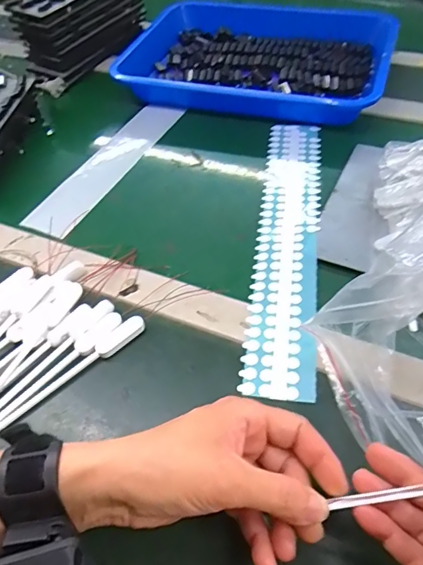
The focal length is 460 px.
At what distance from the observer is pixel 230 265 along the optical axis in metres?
0.45

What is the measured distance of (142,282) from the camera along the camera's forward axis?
43.4 centimetres

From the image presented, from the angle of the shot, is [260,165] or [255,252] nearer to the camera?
[255,252]

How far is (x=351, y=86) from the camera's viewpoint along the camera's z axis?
613 mm

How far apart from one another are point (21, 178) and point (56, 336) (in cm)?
26.7

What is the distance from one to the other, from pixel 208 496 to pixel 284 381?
139mm

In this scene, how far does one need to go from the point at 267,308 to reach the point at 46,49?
534mm

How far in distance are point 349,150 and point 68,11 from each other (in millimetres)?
441

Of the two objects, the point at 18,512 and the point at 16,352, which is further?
the point at 16,352

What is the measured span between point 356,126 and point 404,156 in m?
0.12

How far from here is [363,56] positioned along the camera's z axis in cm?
66.5

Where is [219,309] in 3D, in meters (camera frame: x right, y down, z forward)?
(0.007, 0.024, 0.407)

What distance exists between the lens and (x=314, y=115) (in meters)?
0.58

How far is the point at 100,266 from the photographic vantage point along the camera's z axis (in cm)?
44.4

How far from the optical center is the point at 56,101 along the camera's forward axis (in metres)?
0.69

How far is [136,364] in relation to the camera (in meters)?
0.38

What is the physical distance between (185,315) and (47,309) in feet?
0.40

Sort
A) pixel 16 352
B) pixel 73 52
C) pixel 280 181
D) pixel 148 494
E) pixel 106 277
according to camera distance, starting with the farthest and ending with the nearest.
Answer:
pixel 73 52 → pixel 280 181 → pixel 106 277 → pixel 16 352 → pixel 148 494

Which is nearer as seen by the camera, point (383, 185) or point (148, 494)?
point (148, 494)

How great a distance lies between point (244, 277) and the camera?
432 mm

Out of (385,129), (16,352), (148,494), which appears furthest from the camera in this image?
(385,129)

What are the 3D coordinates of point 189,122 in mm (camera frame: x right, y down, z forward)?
(-30, -219, 629)

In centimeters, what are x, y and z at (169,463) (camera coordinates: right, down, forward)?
(-2.2, 9.6, 24.4)
